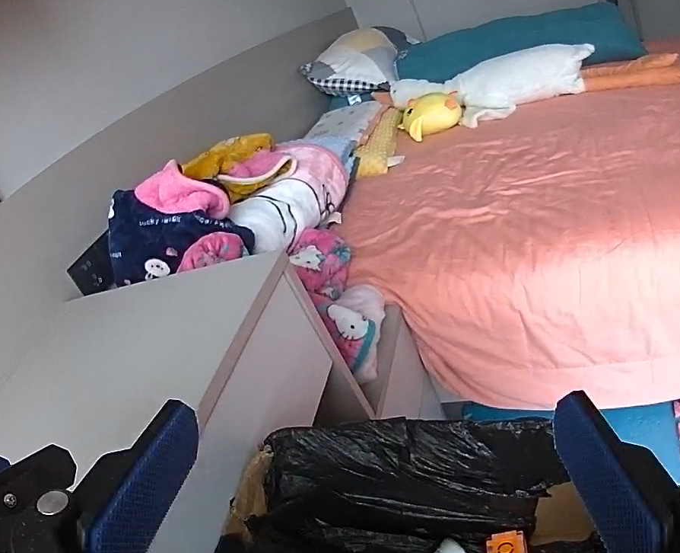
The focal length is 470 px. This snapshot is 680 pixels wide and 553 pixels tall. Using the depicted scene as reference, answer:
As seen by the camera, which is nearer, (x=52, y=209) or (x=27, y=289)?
(x=27, y=289)

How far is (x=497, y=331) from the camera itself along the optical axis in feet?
2.883

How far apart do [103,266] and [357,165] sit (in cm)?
82.6

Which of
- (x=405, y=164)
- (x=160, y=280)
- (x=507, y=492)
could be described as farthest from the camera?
(x=405, y=164)

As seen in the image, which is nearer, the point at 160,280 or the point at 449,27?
the point at 160,280

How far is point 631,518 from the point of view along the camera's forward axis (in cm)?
6.7

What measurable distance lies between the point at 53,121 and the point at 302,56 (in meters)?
1.336

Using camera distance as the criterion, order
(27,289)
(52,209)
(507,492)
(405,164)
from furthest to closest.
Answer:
(405,164) > (52,209) > (27,289) > (507,492)

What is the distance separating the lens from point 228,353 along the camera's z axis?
42.7 centimetres

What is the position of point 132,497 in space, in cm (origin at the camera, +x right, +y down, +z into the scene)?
(-4.5, 4.7, 8.5)

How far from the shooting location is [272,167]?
1.017m

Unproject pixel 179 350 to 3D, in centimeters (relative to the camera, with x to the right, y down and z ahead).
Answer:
(-16.6, 7.5, 45.9)

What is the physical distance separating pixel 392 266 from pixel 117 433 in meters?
0.659

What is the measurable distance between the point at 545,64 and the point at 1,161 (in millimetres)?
1554

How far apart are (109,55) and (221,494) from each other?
978 mm

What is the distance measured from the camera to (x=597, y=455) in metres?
0.084

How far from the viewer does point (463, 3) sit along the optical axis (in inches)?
96.54

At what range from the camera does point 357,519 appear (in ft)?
1.468

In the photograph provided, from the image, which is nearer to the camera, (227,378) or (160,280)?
(227,378)

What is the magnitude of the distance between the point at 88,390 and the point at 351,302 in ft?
1.645

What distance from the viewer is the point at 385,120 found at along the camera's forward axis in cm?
162.1

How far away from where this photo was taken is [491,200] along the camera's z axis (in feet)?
3.344

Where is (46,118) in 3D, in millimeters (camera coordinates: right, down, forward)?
(-579, -303, 745)
